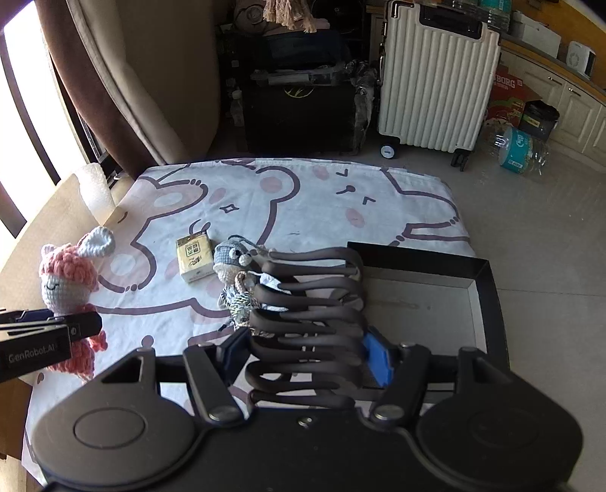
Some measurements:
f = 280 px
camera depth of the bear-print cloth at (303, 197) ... 50.0 cm
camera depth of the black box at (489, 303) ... 30.6 cm
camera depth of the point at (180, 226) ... 46.6 cm
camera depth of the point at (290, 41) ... 67.3 cm
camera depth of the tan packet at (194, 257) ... 38.8 cm
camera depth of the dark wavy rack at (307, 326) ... 12.8 cm
